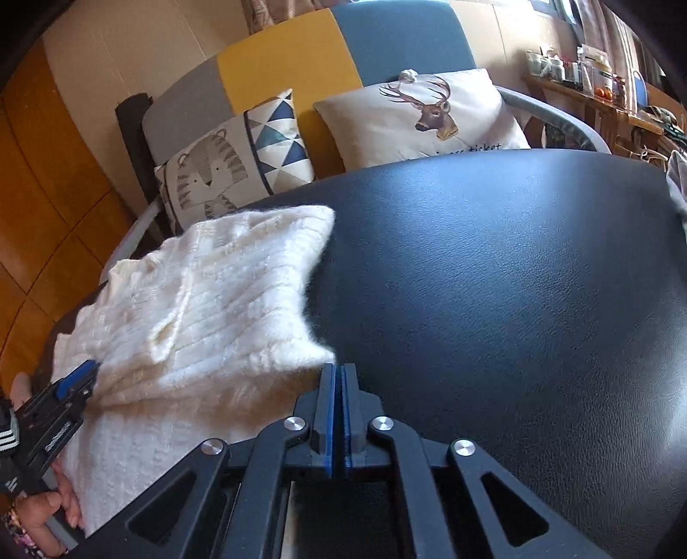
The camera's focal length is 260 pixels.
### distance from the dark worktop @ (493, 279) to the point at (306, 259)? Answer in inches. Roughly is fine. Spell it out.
Five inches.

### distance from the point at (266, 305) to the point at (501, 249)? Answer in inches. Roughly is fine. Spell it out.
Six inches.

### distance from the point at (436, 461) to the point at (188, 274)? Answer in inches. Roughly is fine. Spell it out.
Eight inches.

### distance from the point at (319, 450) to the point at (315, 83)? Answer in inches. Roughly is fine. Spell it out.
Thirty-two inches.

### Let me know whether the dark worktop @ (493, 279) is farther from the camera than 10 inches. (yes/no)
No.

